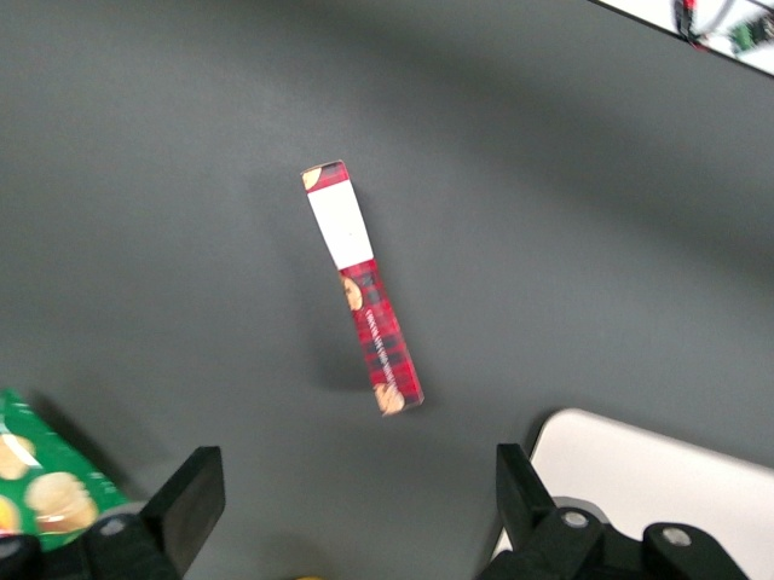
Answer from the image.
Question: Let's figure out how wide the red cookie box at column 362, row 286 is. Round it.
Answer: The red cookie box at column 362, row 286 is roughly 4 centimeters across.

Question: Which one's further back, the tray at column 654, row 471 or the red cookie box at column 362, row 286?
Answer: Seen from the camera, of the tray at column 654, row 471 and the red cookie box at column 362, row 286 the further one is the tray.

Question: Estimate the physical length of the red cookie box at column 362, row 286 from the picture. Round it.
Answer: Taking its longest dimension, the red cookie box at column 362, row 286 measures about 24 centimeters.

